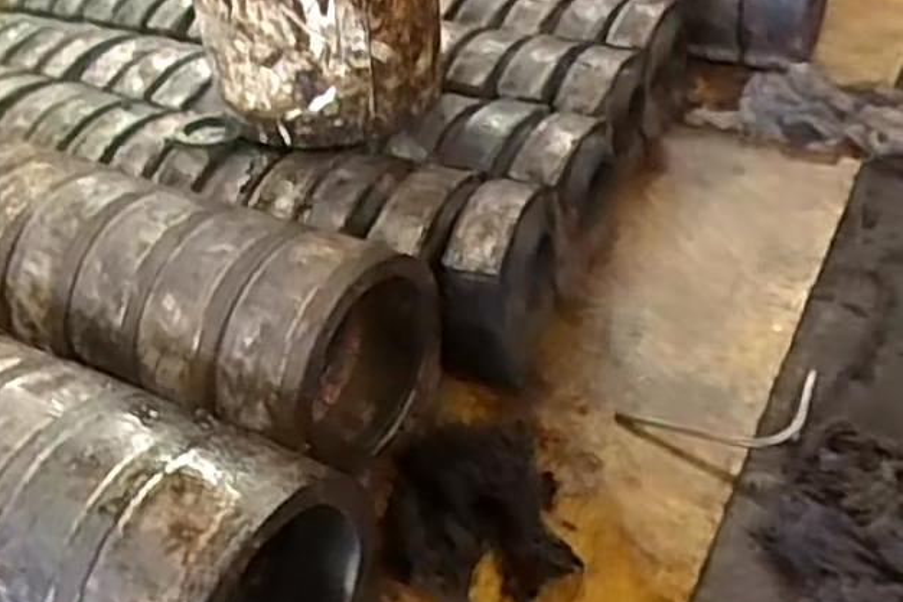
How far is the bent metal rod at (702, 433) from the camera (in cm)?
102.0
